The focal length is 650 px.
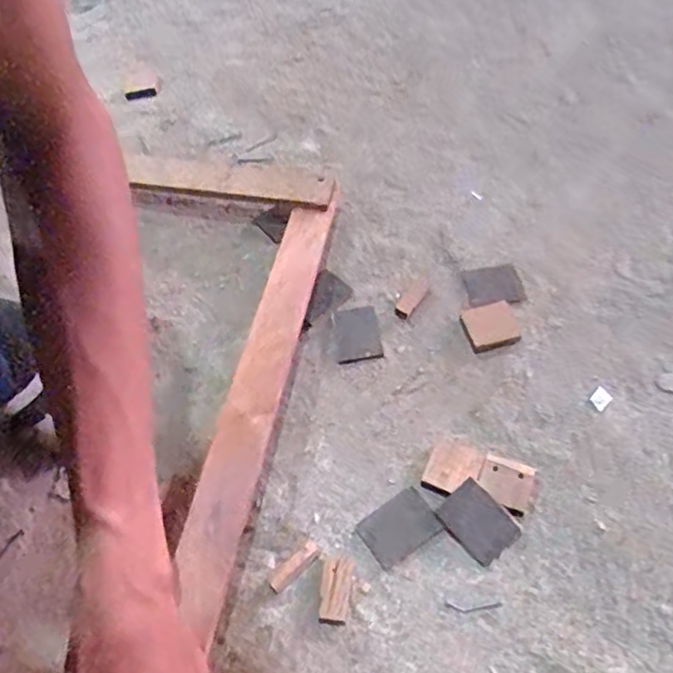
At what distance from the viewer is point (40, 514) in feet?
1.460

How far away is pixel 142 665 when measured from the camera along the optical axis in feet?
1.005

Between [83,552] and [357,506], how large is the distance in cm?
18.5

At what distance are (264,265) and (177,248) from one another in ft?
0.264

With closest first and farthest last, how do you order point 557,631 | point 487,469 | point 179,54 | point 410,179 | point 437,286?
point 557,631 → point 487,469 → point 437,286 → point 410,179 → point 179,54

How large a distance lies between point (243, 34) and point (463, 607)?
2.234 feet

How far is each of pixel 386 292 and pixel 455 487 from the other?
0.582ft

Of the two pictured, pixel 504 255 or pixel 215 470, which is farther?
pixel 504 255

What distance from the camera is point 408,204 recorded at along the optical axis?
0.586 metres

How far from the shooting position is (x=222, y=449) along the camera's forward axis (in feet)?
1.419

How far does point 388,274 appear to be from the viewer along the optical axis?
21.63 inches

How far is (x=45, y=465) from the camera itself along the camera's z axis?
1.487 ft

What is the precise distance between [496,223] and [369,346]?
172 mm

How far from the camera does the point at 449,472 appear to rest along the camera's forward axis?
1.444 feet

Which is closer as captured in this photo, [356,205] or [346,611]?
[346,611]

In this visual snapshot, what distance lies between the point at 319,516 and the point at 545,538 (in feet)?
0.492

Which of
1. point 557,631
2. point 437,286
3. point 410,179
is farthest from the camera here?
point 410,179

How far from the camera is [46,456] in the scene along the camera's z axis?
454 millimetres

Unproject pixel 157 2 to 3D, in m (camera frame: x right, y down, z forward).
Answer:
(-0.230, -0.428, 0.829)

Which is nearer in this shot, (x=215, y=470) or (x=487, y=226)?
(x=215, y=470)

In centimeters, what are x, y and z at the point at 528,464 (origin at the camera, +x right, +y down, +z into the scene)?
(13.3, 8.9, 44.9)

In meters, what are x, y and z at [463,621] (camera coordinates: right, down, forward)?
(0.078, 0.176, 0.399)

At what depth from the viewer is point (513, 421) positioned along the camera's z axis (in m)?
0.468
